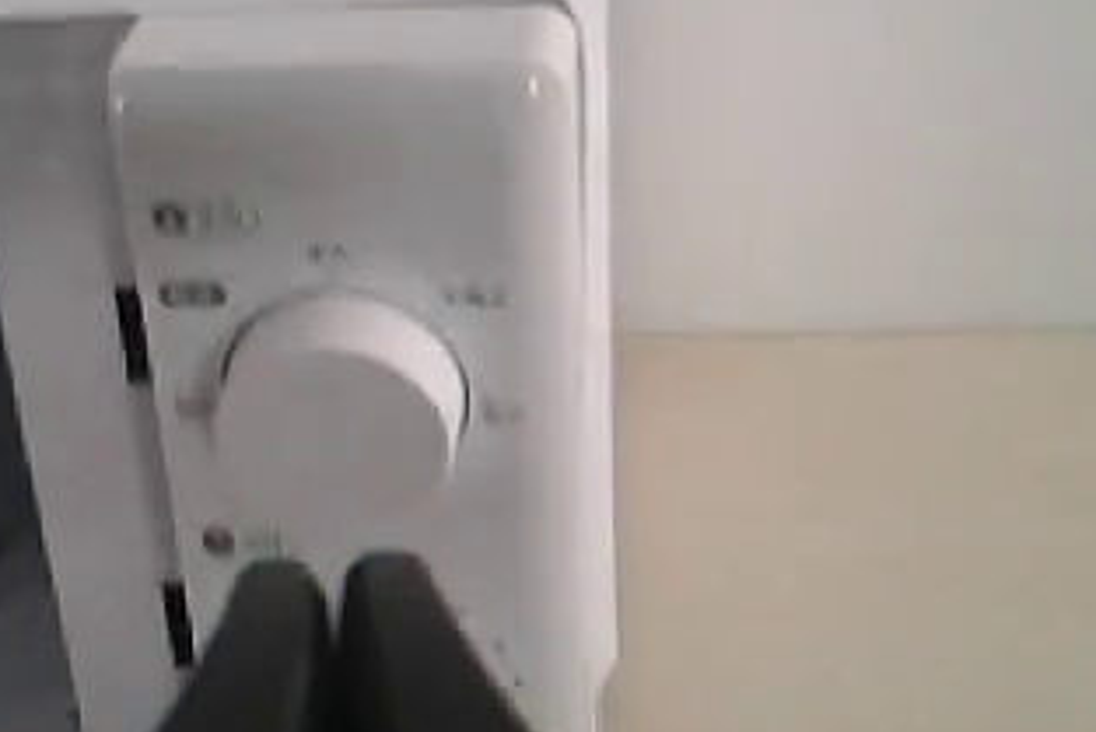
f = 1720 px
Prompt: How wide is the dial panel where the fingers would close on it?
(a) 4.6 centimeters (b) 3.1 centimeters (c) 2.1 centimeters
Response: (a)

